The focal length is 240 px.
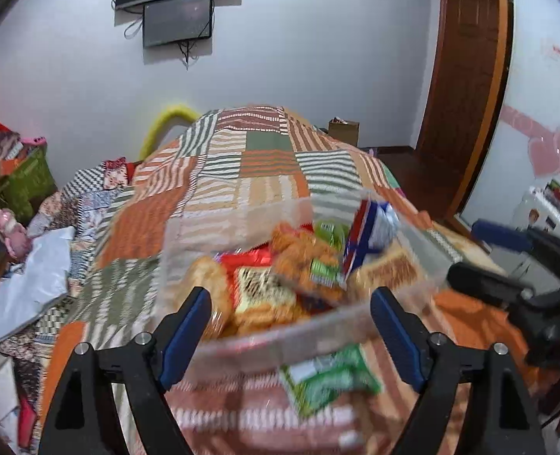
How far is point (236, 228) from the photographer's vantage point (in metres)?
0.307

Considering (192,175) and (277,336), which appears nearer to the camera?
(277,336)

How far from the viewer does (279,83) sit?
1.376 metres

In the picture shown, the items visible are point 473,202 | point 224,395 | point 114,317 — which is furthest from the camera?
point 473,202

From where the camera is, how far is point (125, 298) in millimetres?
243

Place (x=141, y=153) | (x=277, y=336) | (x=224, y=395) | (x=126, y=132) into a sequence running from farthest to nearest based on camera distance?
(x=141, y=153) → (x=126, y=132) → (x=224, y=395) → (x=277, y=336)

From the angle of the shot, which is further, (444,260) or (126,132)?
(126,132)

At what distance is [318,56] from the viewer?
1.315 m

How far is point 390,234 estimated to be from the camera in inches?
8.54

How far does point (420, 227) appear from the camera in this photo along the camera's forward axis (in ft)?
1.120

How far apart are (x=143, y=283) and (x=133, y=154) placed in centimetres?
142.5

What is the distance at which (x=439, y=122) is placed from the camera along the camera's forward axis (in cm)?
167.6

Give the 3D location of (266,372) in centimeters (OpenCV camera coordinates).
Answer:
(-1.3, 12.8, 18.4)

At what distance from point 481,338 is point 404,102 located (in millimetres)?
2238

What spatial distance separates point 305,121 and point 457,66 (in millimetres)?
1760

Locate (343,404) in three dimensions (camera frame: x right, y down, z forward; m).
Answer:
(0.051, 0.147, 0.153)

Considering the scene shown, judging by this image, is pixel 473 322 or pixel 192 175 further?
pixel 192 175

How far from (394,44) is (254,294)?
2146mm

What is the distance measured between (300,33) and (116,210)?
1.489 metres

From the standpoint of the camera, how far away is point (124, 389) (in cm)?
15.4

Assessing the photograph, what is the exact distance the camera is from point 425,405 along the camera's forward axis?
0.140 feet

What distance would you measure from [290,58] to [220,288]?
1594mm

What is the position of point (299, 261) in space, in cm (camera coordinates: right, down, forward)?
(1.6, 2.7, 19.0)
